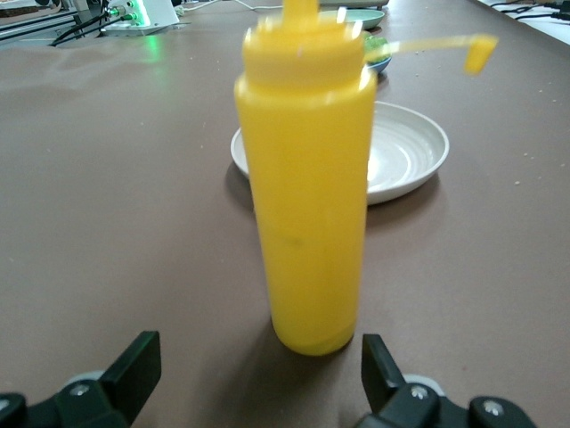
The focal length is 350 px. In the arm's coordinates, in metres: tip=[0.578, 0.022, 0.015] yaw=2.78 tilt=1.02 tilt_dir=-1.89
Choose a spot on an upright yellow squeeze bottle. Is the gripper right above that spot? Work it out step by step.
Upright yellow squeeze bottle: at (305, 187)
Spot straight below the gripper: (269, 365)
Offset right in the picture: about 0.024 m
Offset up in the picture: about 0.003 m
Picture right, in the arm's axes = (cos(yaw), sin(yaw)) = (cos(2.78), sin(2.78)) = (-0.935, 0.354)
Picture up, in the arm's axes = (-sin(yaw), cos(yaw)) = (-0.354, -0.935)
Move = offset right * picture right + offset up * picture up = 0.024 * (-0.935, 0.354) + 0.003 * (-0.354, -0.935) = (-0.024, 0.006) m
Goal = tip + move = (0.578, 0.022) + (-0.024, 0.006) = (0.554, 0.028) m
Length of the move = sqrt((-0.024)^2 + 0.006^2) = 0.025 m
Lined up (within 0.02 m)? 0.025 >= 0.02, so no
